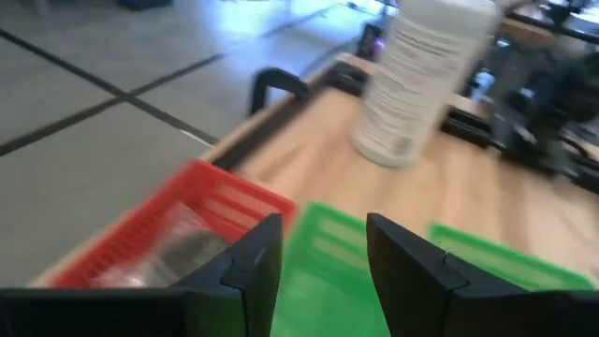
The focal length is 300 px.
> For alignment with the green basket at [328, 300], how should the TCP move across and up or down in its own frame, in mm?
right 13mm / down 146mm
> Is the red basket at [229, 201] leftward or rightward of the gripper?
left
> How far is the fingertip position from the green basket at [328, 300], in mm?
189mm
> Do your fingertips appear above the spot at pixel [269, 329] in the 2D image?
yes
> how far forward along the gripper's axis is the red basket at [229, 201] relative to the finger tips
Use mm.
173mm
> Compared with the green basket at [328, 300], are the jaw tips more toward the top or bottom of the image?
top
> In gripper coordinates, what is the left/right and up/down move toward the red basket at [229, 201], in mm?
left 81mm / down 74mm
